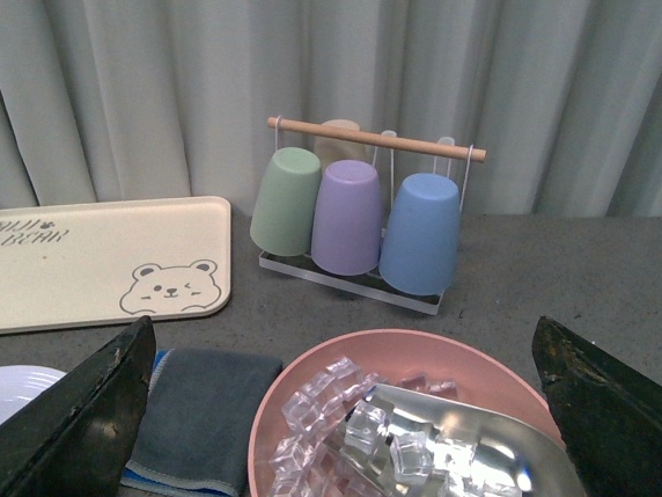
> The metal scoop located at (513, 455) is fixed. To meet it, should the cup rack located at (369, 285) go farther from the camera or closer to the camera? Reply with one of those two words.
closer
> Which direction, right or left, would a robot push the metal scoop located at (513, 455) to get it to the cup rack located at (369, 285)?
left
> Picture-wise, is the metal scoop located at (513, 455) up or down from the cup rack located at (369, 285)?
down
